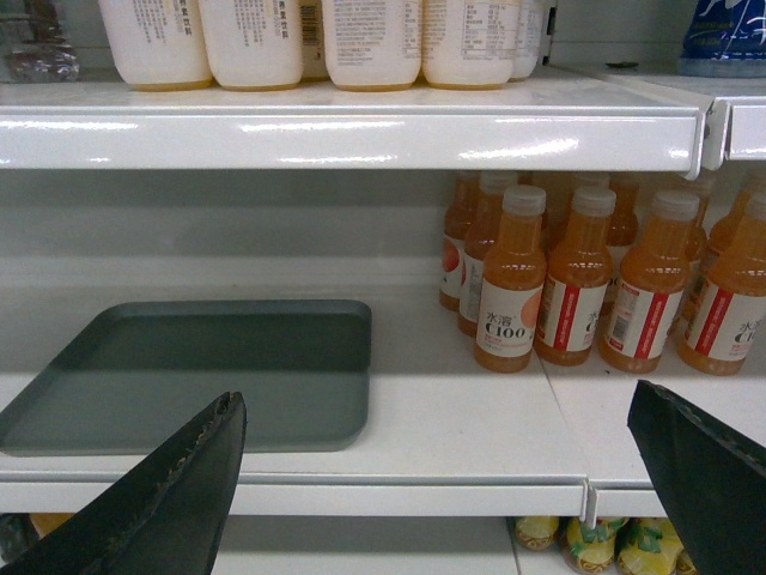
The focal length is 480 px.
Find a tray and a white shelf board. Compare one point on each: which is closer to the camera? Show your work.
Tray: pixel (78, 406), depth ≈ 47.3 cm
White shelf board: pixel (557, 120), depth ≈ 25.0 cm
Compare the depths: 25.0 < 47.3
Answer: white shelf board
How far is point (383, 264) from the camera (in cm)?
66.4
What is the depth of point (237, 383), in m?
0.498
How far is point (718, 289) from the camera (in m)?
0.484
